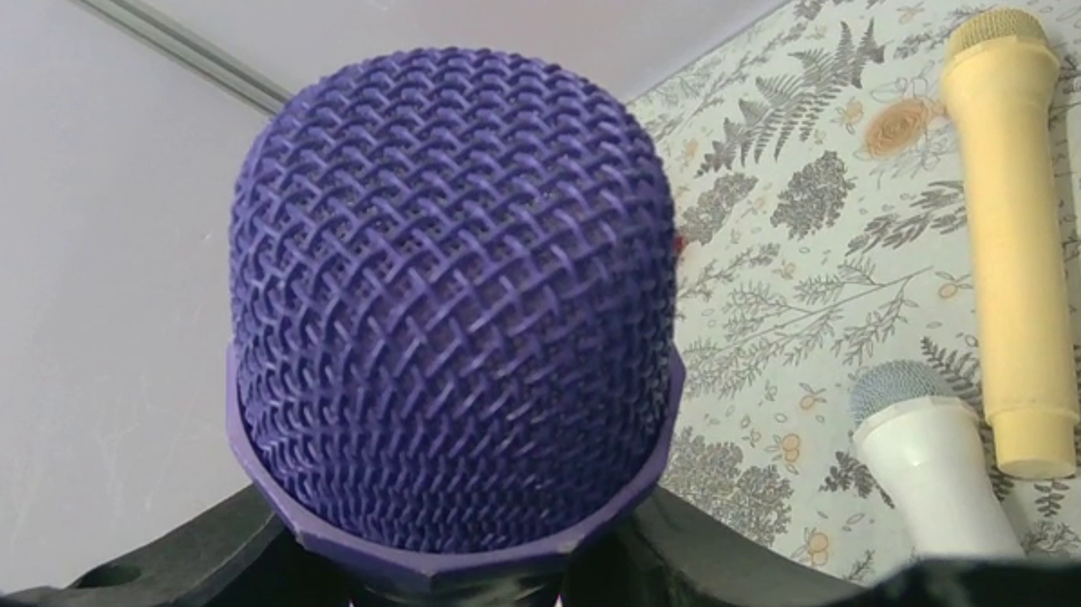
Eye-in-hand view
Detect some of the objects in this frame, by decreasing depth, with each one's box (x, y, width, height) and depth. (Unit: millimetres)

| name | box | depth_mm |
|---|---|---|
| yellow microphone | [942, 9, 137, 470] | 360 |
| white microphone | [851, 361, 172, 197] | 315 |

